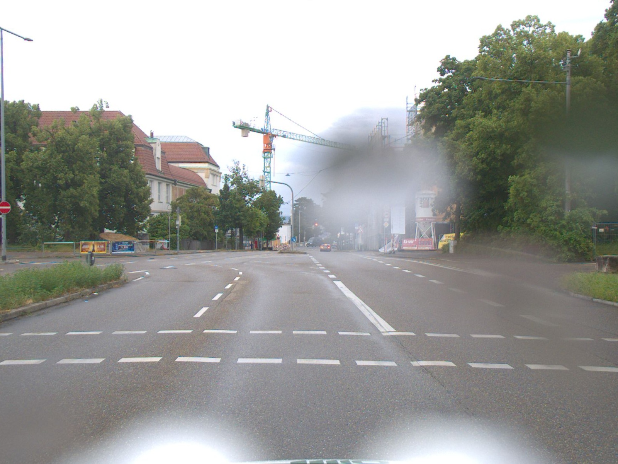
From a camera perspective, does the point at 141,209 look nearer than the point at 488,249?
No

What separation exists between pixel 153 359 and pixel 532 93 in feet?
112

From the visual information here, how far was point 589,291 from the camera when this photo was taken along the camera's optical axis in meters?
16.6

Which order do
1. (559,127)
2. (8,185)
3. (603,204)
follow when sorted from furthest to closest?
(8,185), (603,204), (559,127)

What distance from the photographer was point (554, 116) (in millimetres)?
36924

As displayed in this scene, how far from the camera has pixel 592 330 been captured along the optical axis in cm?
1061

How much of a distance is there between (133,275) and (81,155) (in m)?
31.2

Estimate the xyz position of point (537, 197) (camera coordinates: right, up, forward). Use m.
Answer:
(12.93, 1.85, 35.28)

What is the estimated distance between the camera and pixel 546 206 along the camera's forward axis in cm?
3485

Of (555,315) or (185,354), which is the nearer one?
(185,354)

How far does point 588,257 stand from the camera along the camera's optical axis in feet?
111

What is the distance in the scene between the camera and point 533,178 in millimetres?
35068

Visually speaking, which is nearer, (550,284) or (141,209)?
(550,284)

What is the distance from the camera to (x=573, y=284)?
1757cm

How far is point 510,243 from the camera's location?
3807cm

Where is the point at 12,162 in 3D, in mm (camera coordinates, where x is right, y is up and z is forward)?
(-26486, 5847, 55522)

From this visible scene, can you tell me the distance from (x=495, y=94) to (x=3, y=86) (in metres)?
30.8

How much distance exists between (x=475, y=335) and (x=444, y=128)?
3963cm

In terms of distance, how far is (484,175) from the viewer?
1537 inches

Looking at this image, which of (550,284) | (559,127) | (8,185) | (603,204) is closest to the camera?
(550,284)

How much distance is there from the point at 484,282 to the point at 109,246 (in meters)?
38.2

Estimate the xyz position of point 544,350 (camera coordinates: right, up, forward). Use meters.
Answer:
(3.27, -1.56, 8.69)

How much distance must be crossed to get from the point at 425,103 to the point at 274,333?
128ft
